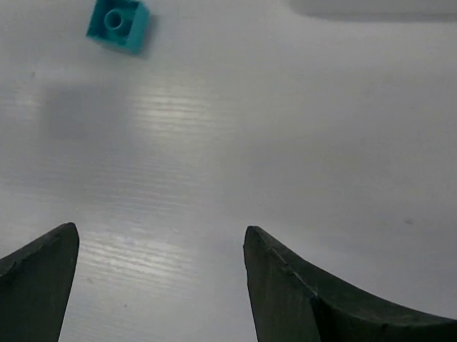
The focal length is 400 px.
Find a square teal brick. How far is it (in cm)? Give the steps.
Location: (119, 19)
Edge pixels: (92, 14), (145, 30)
Size in the image = sqrt((145 - 92)**2 + (30 - 14)**2) = 55 px
Actual size ~ 3.7 cm
Depth = focal length * actual size / size in the image = 400 * 3.7 / 55 = 26.9 cm
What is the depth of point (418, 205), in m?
0.24
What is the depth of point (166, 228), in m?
0.28
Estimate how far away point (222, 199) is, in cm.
27.1
